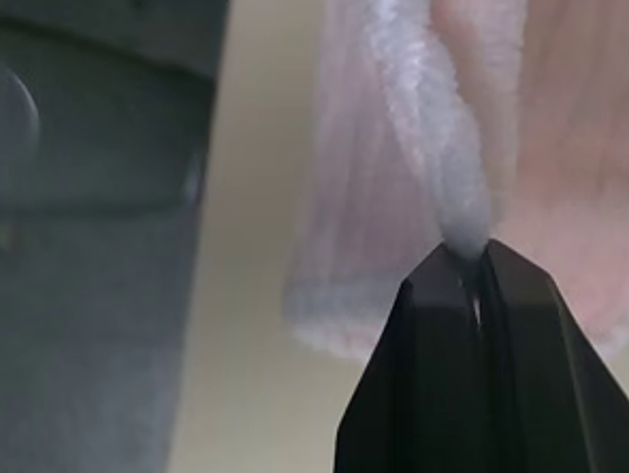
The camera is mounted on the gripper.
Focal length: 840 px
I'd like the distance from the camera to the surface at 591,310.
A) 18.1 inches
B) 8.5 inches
B
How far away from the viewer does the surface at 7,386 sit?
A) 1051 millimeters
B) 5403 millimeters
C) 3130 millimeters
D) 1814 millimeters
A
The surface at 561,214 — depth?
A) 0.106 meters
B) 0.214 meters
B
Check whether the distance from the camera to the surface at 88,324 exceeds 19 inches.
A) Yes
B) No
A
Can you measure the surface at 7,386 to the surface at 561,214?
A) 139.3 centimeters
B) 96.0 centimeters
B
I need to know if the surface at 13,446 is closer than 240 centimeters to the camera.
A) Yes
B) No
A
